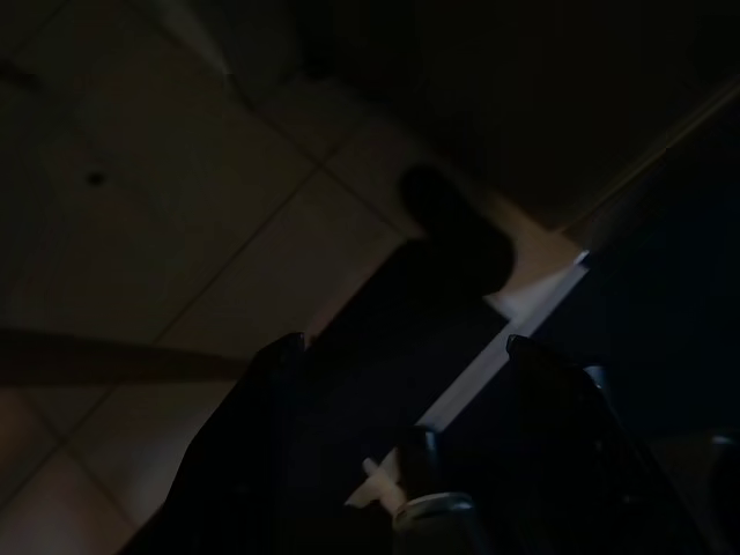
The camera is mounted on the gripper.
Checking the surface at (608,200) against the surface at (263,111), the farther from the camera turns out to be the surface at (263,111).
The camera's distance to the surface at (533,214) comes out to 21.7 in.
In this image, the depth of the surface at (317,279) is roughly 23.1 in.
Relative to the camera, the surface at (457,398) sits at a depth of 21.4 in.
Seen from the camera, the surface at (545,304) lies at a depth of 21.6 in.
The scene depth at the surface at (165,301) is 23.8 in.
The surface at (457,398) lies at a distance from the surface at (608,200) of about 10.6 in.
